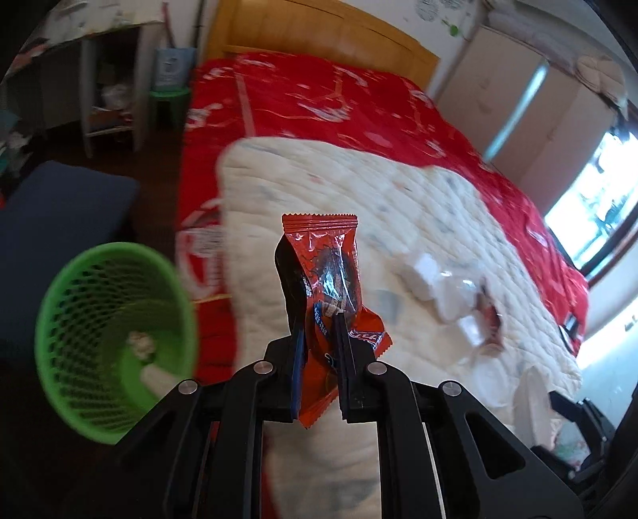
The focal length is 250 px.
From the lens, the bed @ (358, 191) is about 0.387 m away.
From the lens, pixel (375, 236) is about 0.323 m away.
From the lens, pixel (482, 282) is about 0.315 m away.
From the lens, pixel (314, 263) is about 0.118 m away.
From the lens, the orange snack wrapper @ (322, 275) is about 0.119 m away.
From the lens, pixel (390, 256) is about 0.308 m away.
